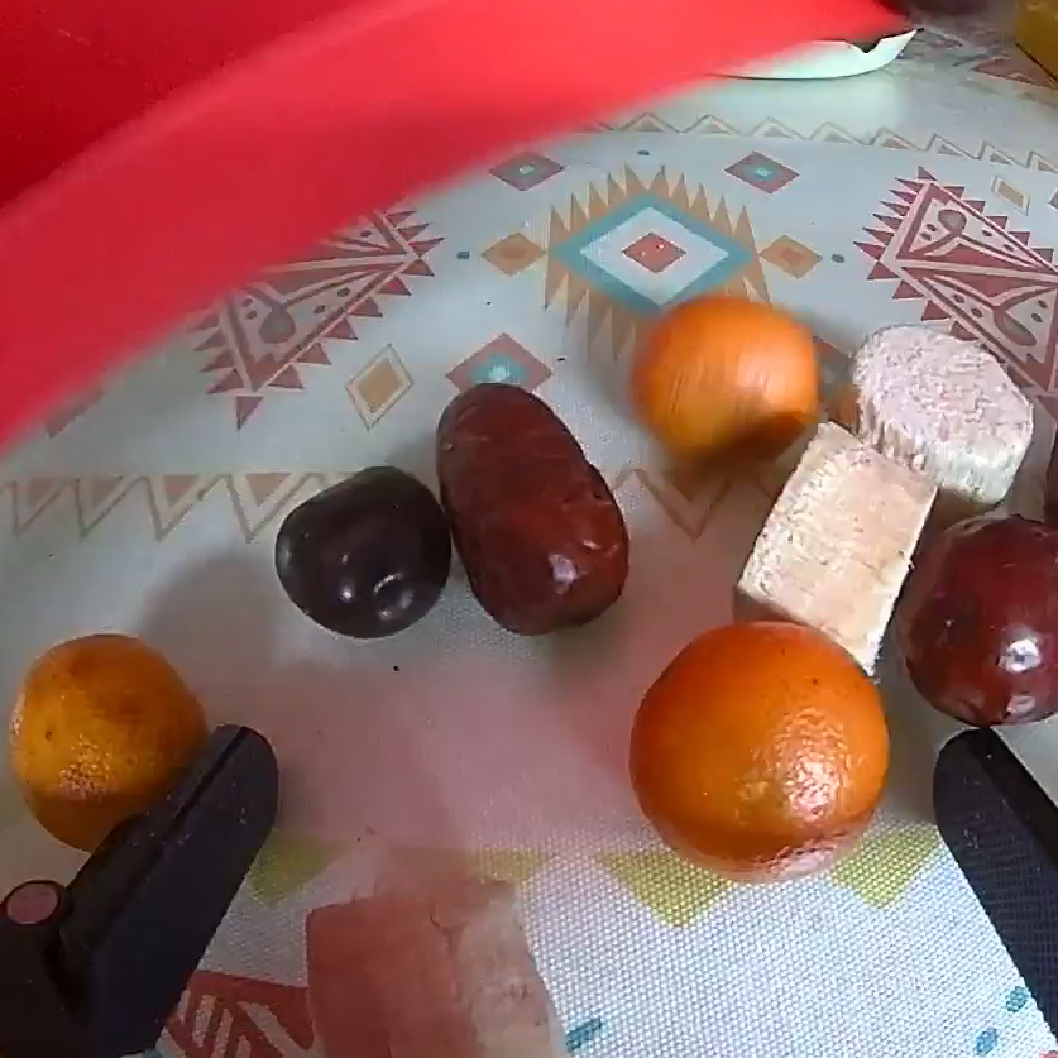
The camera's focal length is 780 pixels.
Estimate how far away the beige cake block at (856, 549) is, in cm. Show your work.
Actual size: about 2.1 cm
Opposite edges: (770, 513), (907, 571)
Apparent size = sqrt((907 - 770)^2 + (571 - 513)^2) = 149 px
Distance from the camera = focal length * actual size / apparent size = 780 * 2.1 / 149 = 11.0 cm
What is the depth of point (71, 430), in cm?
15.5
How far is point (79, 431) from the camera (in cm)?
15.4
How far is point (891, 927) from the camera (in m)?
0.097
